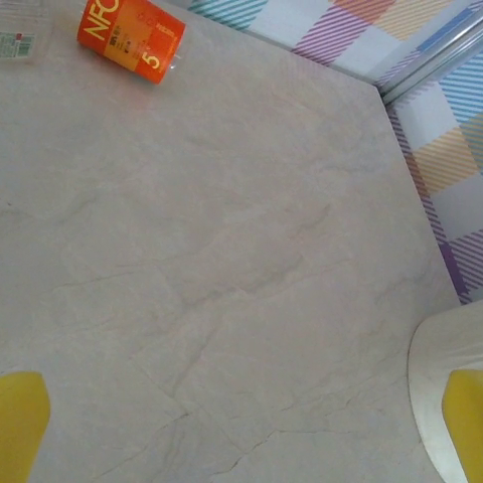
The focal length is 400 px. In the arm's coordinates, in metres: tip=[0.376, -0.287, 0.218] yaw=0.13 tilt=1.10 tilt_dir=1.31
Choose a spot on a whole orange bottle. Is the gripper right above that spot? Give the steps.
Whole orange bottle: pixel (129, 37)
Spot straight below the gripper: (44, 436)
Gap right in the image ≈ -0.013 m, ignoring height (the point only appears right of the landing spot because of the viewpoint)
Gap up in the image ≈ 0.292 m
Image right, in the arm's axes = (cos(yaw), sin(yaw)) = (cos(0.13), sin(0.13)) = (0.992, 0.130)
Image up, in the arm's axes = (-sin(yaw), cos(yaw)) = (-0.130, 0.992)
Move = gap right × image right + gap up × image up = -0.013 × (0.992, 0.130) + 0.292 × (-0.130, 0.992) = (-0.051, 0.288) m
Target = tip + move = (0.376, -0.287) + (-0.051, 0.288) = (0.325, 0.001) m
Length of the move = √((-0.051)² + 0.288²) = 0.292 m
Lined up (within 0.02 m)? 0.292 ≥ 0.02, so no
